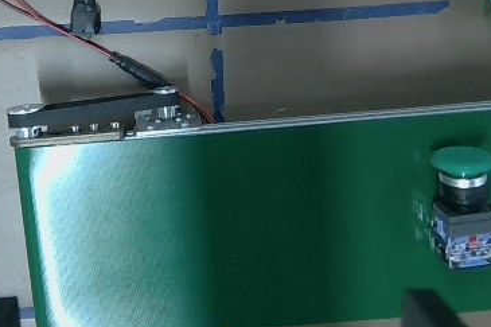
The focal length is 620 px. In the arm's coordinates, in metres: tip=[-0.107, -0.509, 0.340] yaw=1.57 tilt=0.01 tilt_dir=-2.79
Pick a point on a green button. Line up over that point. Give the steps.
Green button: pixel (456, 160)
Going straight down, the gripper lands at: (178, 120)
Error right in the image ≈ 0.188 m
Error up in the image ≈ -0.027 m
Image right, in the arm's axes = (cos(yaw), sin(yaw)) = (cos(1.57), sin(1.57)) = (0.001, 1.000)
Image up, in the arm's axes = (-sin(yaw), cos(yaw)) = (-1.000, 0.001)
Move = error right * image right + error up * image up = 0.188 * (0.001, 1.000) + (-0.027) * (-1.000, 0.001) = (0.027, 0.188) m
Target = tip + move = (-0.107, -0.509) + (0.027, 0.188) = (-0.080, -0.321) m
Distance to move = sqrt(0.027^2 + 0.188^2) = 0.190 m
Lined up to begin with (within 0.02 m)? 0.190 >= 0.02, so no
